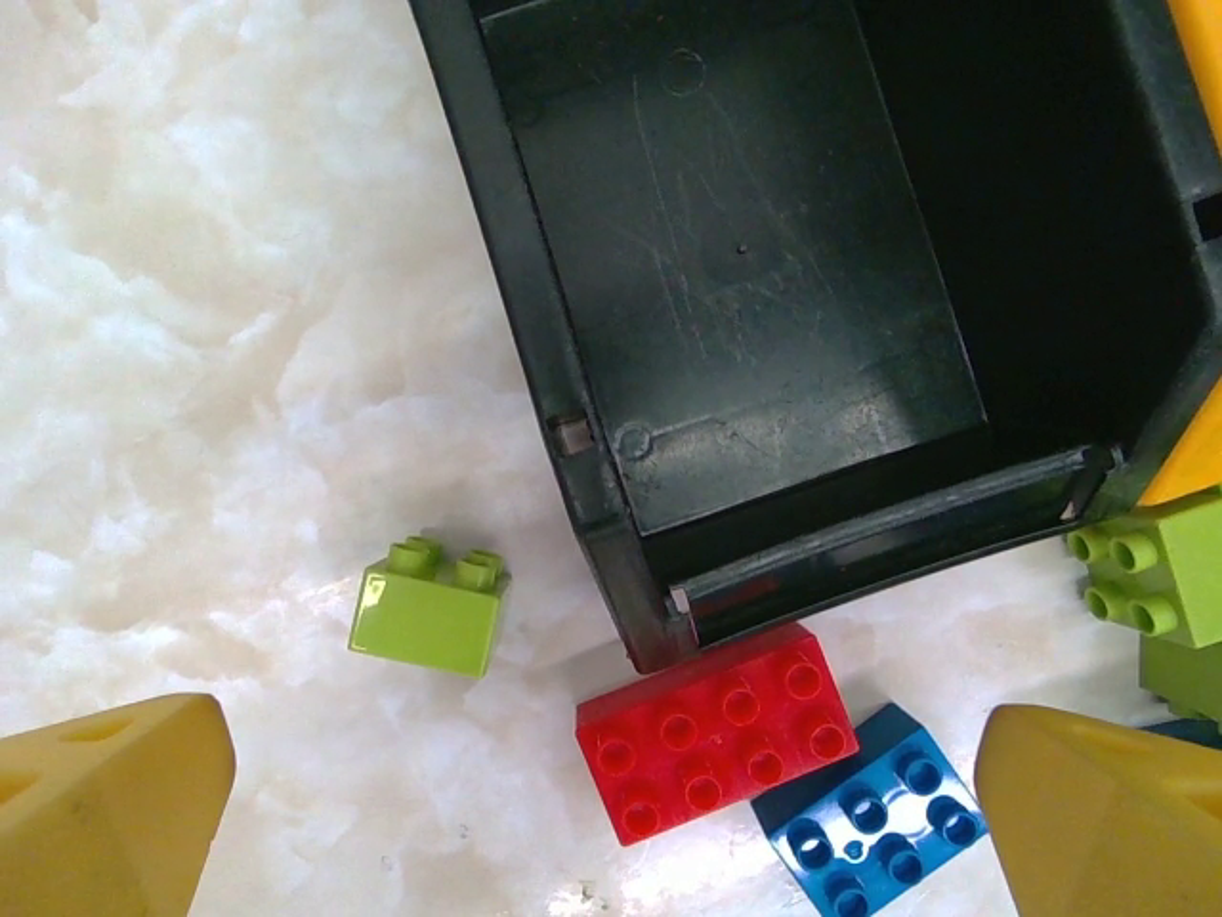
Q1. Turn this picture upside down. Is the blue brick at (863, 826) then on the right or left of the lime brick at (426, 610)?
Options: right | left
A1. left

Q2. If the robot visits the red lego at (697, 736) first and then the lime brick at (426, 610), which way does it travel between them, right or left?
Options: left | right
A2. left

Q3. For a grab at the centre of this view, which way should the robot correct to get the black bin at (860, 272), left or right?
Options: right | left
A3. right

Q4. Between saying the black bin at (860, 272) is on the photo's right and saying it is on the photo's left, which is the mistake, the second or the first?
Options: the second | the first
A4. the second

